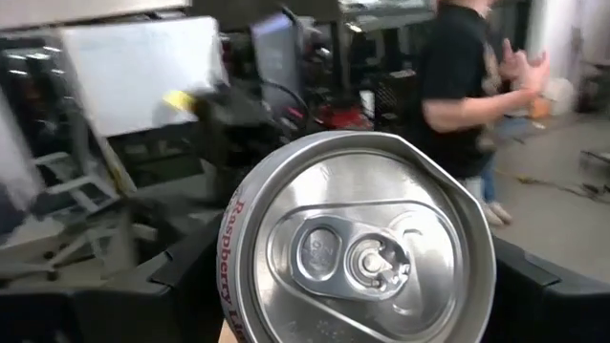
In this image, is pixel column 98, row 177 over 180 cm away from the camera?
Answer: yep
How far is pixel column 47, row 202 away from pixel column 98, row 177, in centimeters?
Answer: Straight line: 35.9 cm.
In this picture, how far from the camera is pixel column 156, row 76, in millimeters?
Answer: Looks like 2800 mm.
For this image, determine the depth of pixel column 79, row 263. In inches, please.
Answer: Roughly 97.3 in from the viewpoint.
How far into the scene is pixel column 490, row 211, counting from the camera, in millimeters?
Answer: Roughly 2347 mm.
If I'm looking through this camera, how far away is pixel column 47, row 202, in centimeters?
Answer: 225.2 cm.
